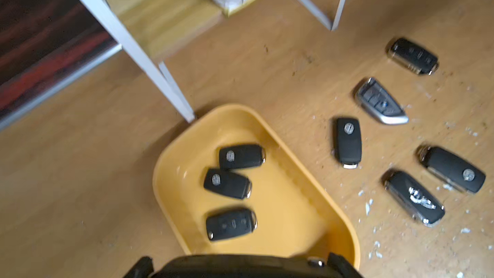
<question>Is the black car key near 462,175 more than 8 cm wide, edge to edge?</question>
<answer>nope</answer>
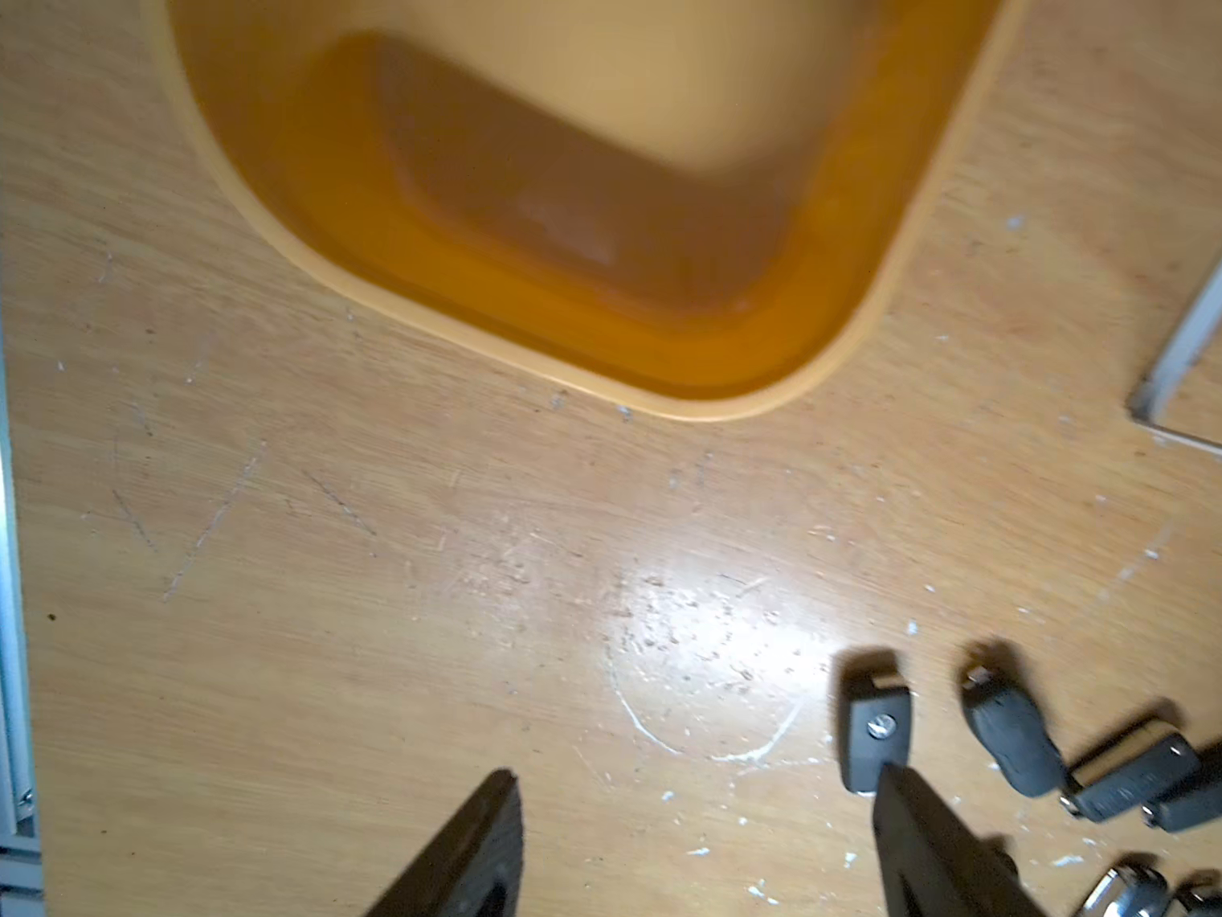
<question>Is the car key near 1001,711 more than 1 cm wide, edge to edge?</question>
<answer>yep</answer>
